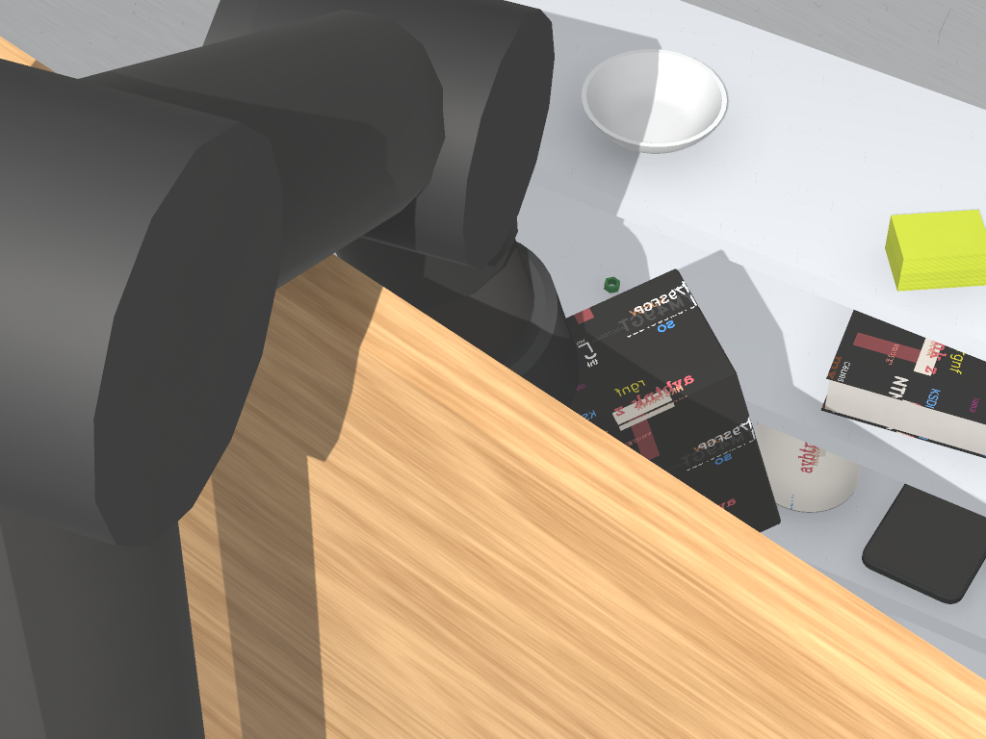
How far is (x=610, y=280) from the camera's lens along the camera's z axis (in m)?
1.615

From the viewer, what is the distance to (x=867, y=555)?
63.99 inches

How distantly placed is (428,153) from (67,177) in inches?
10.40

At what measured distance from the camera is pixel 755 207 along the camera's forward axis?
1.480 metres

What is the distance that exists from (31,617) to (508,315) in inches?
13.89

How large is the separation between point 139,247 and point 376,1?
30.9cm

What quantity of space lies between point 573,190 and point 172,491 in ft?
3.526

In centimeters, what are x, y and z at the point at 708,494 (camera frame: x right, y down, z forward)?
(8.3, 4.8, 94.2)

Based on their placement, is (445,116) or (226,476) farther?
(226,476)

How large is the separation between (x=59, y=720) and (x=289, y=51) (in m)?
0.178

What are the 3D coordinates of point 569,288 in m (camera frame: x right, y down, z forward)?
(0.051, -0.054, 1.615)

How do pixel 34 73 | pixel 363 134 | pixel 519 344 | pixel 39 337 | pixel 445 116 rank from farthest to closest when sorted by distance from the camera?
1. pixel 519 344
2. pixel 445 116
3. pixel 363 134
4. pixel 34 73
5. pixel 39 337

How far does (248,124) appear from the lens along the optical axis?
20.22 inches

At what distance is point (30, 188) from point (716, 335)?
1.210 metres

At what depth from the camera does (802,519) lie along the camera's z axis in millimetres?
1656

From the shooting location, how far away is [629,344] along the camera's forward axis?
91.7cm

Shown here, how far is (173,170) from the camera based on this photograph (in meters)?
0.401

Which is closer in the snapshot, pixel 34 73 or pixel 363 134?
pixel 34 73

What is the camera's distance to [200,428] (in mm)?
444

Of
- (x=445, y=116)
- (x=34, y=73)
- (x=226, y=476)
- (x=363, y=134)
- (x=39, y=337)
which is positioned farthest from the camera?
(x=226, y=476)

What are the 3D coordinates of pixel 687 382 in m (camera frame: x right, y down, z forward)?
(0.072, 0.005, 0.899)

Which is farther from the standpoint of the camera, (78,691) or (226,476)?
(226,476)

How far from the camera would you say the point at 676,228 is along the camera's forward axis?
1.476 metres
